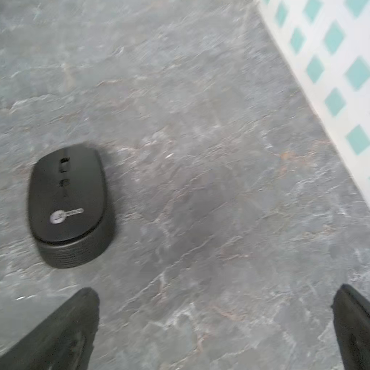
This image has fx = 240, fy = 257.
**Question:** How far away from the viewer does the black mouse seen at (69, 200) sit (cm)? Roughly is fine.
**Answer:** It's roughly 19 cm from the lens.

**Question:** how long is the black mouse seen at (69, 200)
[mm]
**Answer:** close to 98 mm

